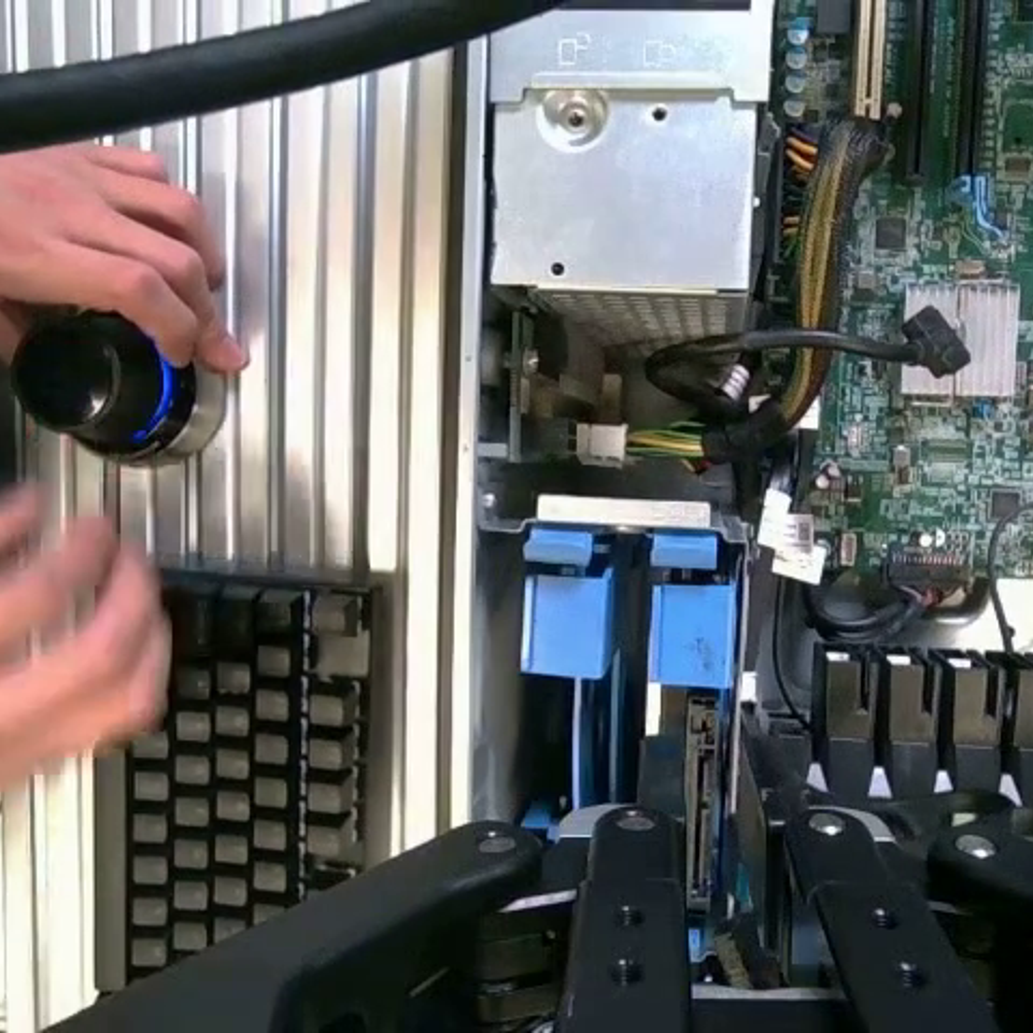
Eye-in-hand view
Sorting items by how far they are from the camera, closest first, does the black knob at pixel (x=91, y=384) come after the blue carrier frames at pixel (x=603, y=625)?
Yes.

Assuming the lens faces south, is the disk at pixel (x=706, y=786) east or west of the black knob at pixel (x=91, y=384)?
West.

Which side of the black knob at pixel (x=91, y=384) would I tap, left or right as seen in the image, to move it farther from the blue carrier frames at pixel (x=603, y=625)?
Right.

